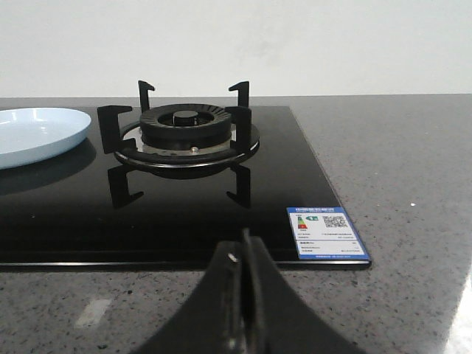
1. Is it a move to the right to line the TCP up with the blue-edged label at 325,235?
Yes.
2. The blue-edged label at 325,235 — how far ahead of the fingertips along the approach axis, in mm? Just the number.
131
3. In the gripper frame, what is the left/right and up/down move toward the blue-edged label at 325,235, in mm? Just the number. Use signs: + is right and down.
62, 66
